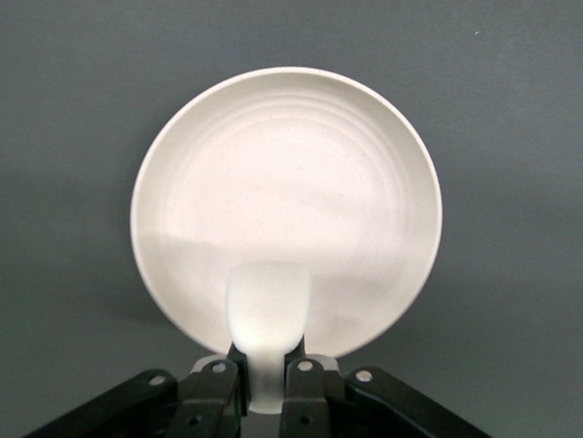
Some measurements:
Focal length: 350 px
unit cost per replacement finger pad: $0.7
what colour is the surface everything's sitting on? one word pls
Grey
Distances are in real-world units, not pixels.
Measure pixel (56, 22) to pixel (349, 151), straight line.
About 190 mm apart.
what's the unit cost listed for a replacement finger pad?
$0.7 per pad
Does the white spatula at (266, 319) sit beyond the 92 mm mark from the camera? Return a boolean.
True
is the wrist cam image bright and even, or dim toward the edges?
Dimmer toward the edges
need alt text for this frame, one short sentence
A black robot gripper holds a white utensil over a round, pale plate.
